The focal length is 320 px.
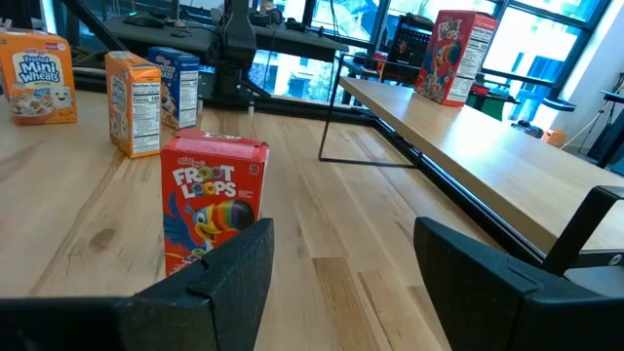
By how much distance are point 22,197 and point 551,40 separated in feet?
16.299

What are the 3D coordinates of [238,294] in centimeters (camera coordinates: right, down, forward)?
(-1.8, 2.8, 7.3)

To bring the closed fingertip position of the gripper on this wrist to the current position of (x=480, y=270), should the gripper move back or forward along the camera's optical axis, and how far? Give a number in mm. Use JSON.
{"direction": "back", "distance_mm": 40}

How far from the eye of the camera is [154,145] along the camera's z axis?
44.6 centimetres

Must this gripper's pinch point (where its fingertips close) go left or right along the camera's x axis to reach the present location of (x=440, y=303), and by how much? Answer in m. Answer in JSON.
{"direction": "right", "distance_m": 0.023}

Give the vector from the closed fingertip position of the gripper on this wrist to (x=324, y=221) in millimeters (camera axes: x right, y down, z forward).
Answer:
(-3, 39, 286)

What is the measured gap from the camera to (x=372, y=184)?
517 mm

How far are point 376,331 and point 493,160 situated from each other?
0.176 meters

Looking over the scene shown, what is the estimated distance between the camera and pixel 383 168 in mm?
590

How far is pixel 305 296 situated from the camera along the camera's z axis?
28.4 centimetres

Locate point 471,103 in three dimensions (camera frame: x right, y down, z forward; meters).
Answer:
(1.438, -0.672, 2.952)

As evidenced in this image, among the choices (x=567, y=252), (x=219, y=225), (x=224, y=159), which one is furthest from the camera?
(x=219, y=225)

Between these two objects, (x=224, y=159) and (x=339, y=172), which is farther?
(x=339, y=172)

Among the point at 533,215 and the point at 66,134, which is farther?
the point at 66,134

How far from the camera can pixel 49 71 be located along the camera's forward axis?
0.441 metres

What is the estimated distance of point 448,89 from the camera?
1.442ft

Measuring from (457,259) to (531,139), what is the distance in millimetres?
366

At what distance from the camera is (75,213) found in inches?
12.46

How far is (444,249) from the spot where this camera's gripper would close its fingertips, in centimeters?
3.4

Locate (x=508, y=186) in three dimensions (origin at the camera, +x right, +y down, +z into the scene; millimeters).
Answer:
(133, 8, 219)

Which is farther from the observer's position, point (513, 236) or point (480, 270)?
point (513, 236)

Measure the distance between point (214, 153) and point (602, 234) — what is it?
249 mm

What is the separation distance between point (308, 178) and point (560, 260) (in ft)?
1.169

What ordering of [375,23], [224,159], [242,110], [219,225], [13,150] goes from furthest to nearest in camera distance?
1. [375,23]
2. [242,110]
3. [13,150]
4. [219,225]
5. [224,159]

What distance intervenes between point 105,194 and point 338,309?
284 mm

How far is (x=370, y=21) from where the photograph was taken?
3751 mm

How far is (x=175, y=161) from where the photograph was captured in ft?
0.732
